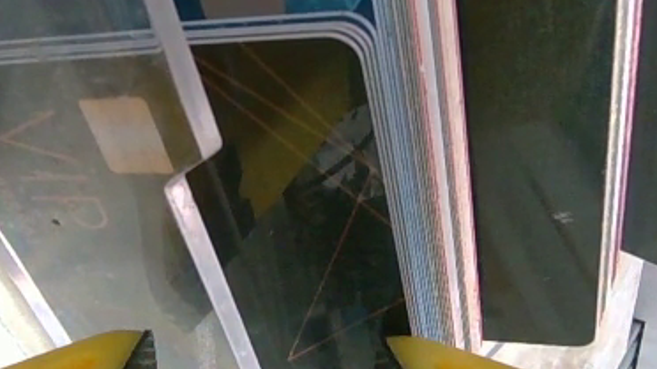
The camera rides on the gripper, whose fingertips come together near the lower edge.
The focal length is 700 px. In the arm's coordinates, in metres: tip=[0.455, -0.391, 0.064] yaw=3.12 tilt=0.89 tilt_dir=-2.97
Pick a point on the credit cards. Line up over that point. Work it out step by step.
Credit cards: pixel (414, 128)
Where the gripper would land: (266, 367)
Error right in the image: about 0.004 m
Error up in the image: about 0.037 m
Image right, in the arm's axes = (cos(yaw), sin(yaw)) = (cos(3.12), sin(3.12)) = (-1.000, 0.022)
Image up, in the arm's axes = (-sin(yaw), cos(yaw)) = (-0.022, -1.000)
Move = error right * image right + error up * image up = 0.004 * (-1.000, 0.022) + 0.037 * (-0.022, -1.000) = (-0.005, -0.037) m
New position = tip + move = (0.455, -0.391) + (-0.005, -0.037) = (0.450, -0.428) m
Distance to move = sqrt((-0.005)^2 + (-0.037)^2) = 0.037 m
Lined up before moving (within 0.02 m)? 0.037 >= 0.02, so no
